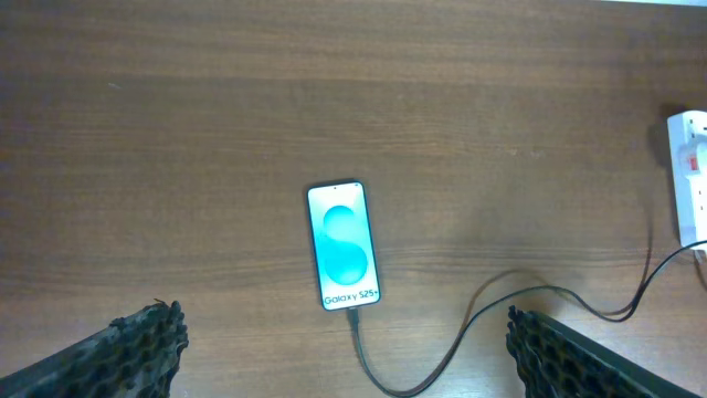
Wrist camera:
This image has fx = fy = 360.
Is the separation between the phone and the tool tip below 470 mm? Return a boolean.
true
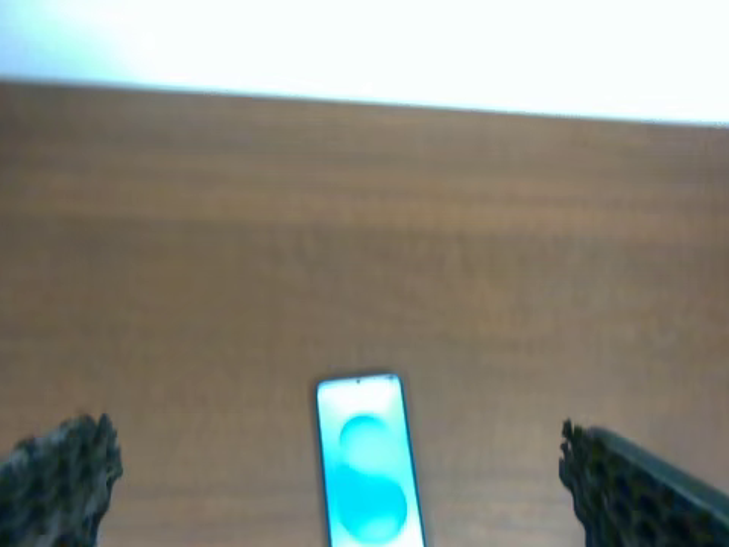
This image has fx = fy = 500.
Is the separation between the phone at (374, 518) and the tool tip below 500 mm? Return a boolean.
true
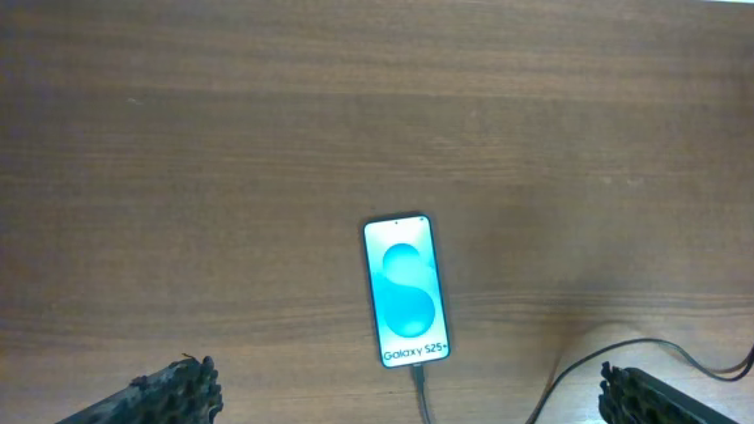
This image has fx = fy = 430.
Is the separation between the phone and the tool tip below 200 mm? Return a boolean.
false
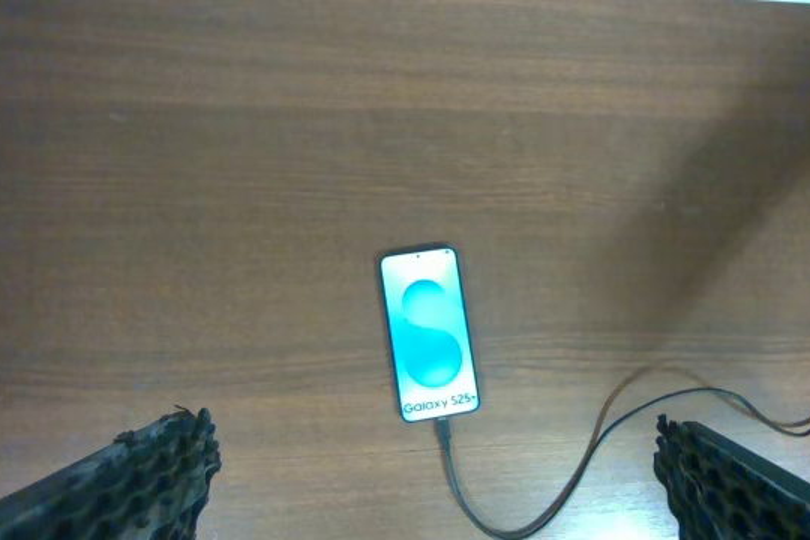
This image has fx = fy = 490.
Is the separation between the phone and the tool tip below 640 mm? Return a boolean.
true
